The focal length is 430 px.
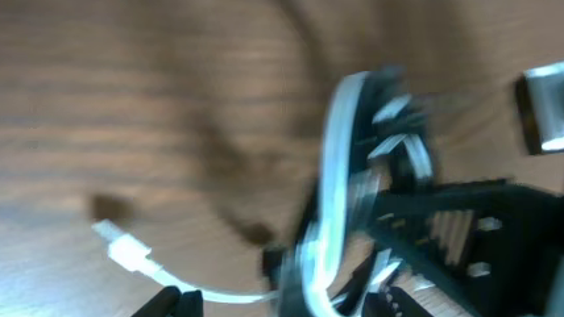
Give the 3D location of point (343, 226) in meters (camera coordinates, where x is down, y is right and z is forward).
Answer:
(0.028, 0.025, 0.175)

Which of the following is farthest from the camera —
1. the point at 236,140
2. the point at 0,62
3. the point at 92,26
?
the point at 236,140

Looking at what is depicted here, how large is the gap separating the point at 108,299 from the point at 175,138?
0.089m

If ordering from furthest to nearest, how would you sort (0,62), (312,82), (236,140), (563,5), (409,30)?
(563,5), (409,30), (312,82), (236,140), (0,62)

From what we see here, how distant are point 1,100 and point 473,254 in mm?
218

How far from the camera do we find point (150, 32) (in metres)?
0.222

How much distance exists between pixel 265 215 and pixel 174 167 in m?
0.068

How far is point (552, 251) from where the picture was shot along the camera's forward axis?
170mm

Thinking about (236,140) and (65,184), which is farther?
(236,140)

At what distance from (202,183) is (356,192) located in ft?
0.322

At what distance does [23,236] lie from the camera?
0.191m

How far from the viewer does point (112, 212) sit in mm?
214

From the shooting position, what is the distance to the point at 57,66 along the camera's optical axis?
0.646 feet

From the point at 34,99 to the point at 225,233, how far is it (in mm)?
123

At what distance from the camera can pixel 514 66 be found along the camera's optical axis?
18.16 inches

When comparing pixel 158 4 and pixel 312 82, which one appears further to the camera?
pixel 312 82

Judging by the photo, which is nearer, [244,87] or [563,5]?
[244,87]

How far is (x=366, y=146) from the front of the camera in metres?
0.184

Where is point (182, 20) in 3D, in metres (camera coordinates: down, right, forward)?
(-0.075, -0.054, 0.233)

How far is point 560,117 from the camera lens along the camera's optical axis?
0.614 ft

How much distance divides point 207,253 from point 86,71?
117 mm

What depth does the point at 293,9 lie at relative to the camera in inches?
10.94

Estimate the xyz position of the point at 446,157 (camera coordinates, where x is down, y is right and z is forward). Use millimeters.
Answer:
(-1, 149, 389)
